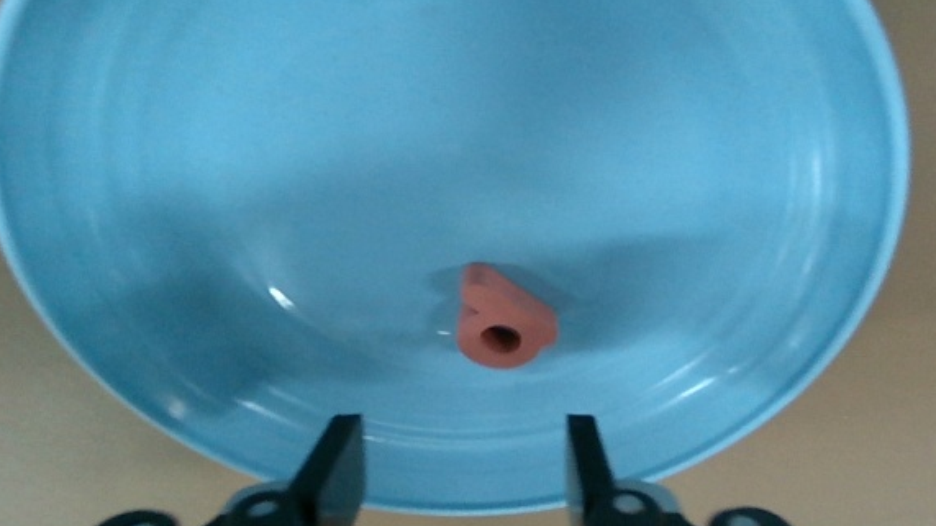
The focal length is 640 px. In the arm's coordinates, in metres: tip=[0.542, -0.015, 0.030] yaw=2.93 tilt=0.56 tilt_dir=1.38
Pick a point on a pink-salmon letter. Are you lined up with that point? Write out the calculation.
Pink-salmon letter: at (505, 317)
Where the gripper would land: (466, 367)
Gap right in the image ≈ 0.012 m
Gap up in the image ≈ 0.022 m
Image right, in the arm's axes = (cos(yaw), sin(yaw)) = (cos(2.93), sin(2.93)) = (-0.978, 0.210)
Image up, in the arm's axes = (-sin(yaw), cos(yaw)) = (-0.210, -0.978)
Move = gap right × image right + gap up × image up = 0.012 × (-0.978, 0.210) + 0.022 × (-0.210, -0.978) = (-0.016, -0.019) m
New position = tip + move = (0.542, -0.015) + (-0.016, -0.019) = (0.526, -0.034) m
Distance to move = √((-0.016)² + (-0.019)²) = 0.025 m
Lined up (within 0.02 m)? 0.025 ≥ 0.02, so no
